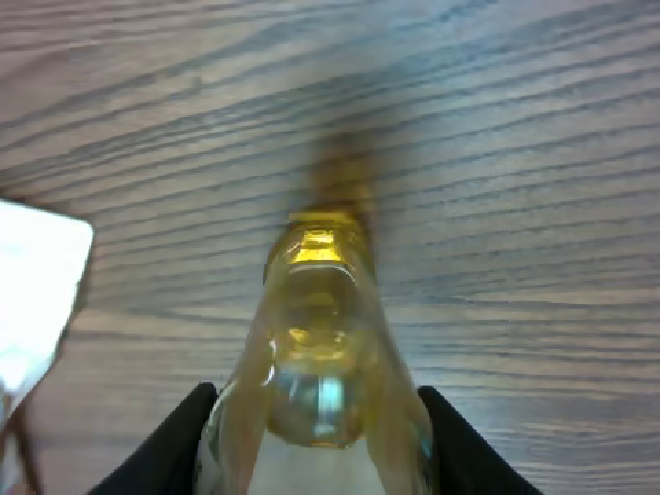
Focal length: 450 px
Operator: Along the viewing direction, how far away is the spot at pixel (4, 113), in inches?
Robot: The spot at pixel (4, 113) sits about 7.7in away.
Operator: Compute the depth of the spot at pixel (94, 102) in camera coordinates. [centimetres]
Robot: Roughly 19.1cm from the viewpoint.
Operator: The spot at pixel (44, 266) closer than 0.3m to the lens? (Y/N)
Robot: Y
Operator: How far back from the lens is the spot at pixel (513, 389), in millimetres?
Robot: Approximately 207mm.
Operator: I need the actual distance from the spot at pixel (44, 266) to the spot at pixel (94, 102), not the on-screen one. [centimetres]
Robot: 7.5cm
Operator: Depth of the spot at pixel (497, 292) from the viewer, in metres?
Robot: Somewhere near 0.195m.
